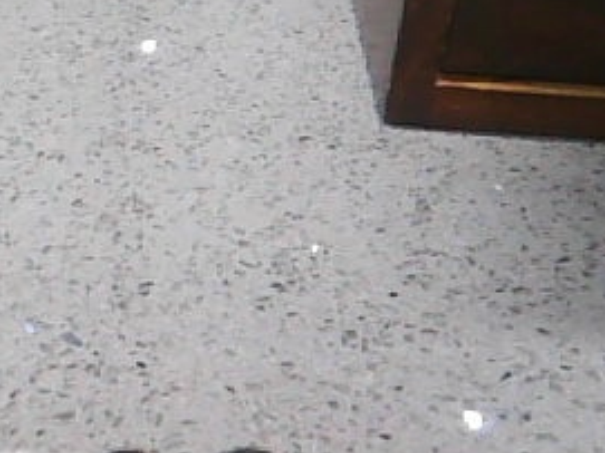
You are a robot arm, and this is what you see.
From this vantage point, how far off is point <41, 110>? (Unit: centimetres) That's 27.7 cm.
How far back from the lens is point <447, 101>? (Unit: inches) Looks like 11.0 in.
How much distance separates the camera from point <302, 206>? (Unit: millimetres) Depth: 254 mm.
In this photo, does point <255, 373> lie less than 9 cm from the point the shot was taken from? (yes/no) No.
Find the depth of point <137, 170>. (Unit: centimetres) About 25.9 cm from the camera.
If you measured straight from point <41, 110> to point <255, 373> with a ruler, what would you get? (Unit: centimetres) I get 10.8 cm.
